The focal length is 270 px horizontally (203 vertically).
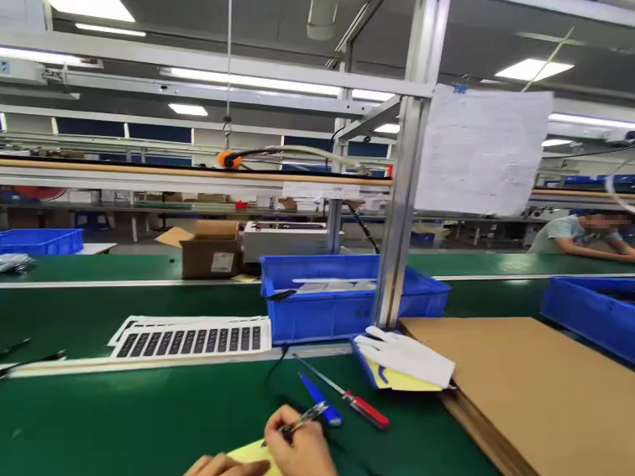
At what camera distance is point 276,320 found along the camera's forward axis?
0.647 m

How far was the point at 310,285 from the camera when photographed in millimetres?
945

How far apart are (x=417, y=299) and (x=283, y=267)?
1.405ft

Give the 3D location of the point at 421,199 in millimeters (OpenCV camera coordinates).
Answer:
(189, -95, 490)

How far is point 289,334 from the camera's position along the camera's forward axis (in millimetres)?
662

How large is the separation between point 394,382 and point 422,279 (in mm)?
404

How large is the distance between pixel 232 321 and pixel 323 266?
399 millimetres

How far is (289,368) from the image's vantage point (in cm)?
57.4

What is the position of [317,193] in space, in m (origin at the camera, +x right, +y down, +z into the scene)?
(0.001, -0.118, 0.521)

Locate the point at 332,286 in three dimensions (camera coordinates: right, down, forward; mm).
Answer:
(51, 220, 946)

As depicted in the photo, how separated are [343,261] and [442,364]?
1.773 ft

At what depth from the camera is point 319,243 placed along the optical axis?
3.624 ft

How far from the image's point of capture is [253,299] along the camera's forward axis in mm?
1136

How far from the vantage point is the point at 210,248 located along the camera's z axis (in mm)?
1031

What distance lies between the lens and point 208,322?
0.676 m

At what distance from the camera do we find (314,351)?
632 millimetres
